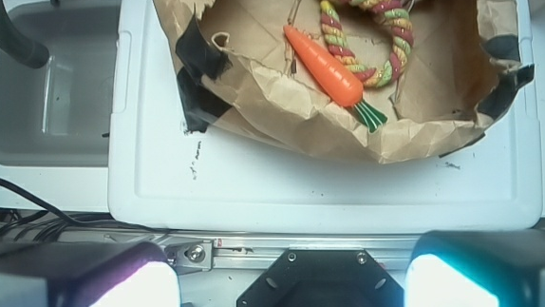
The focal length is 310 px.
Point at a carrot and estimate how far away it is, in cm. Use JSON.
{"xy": [343, 87], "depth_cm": 28.0}
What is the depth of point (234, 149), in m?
0.285
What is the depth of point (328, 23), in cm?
29.1
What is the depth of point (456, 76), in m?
0.294
